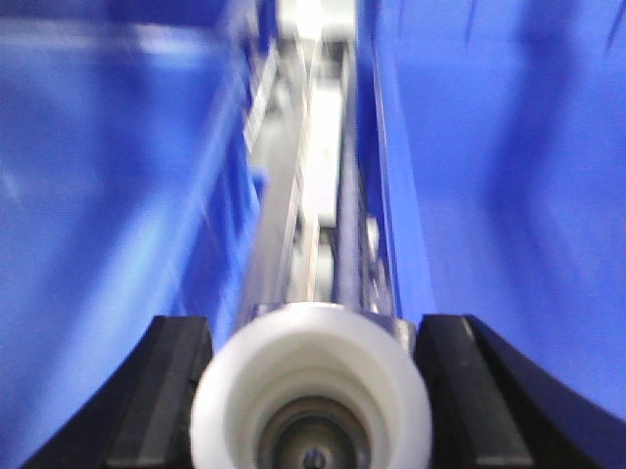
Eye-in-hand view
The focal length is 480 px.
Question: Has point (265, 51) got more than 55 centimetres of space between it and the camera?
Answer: yes

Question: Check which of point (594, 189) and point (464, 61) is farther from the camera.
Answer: point (594, 189)

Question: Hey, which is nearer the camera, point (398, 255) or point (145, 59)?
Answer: point (398, 255)

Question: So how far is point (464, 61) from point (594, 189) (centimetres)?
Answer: ~20.5 centimetres

